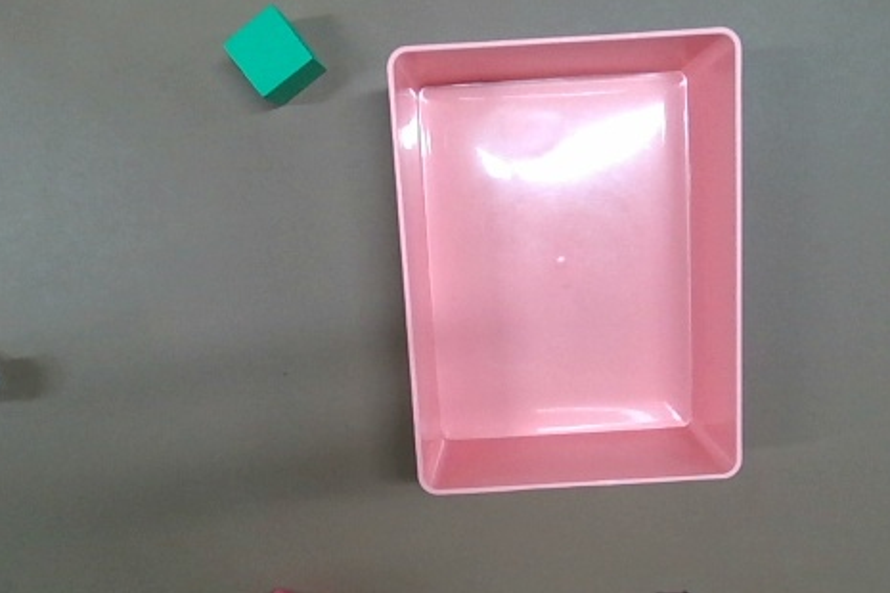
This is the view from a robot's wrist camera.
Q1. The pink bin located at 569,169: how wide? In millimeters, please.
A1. 252 millimeters

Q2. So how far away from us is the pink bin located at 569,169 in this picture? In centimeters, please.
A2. 61 centimeters

